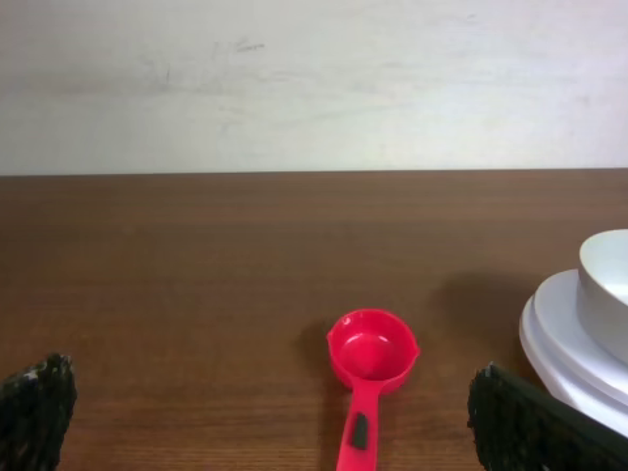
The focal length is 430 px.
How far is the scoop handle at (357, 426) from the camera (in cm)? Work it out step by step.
Real size ~ 1.9 cm
Opposite edges: (344, 426), (377, 428)
Apparent size = sqrt((377 - 344)**2 + (428 - 426)**2) = 33 px
Depth = focal length * real size / apparent size = 430 * 1.9 / 33 = 24.8 cm
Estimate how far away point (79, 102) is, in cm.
57.6
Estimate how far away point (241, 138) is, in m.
0.600
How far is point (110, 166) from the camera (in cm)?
62.2
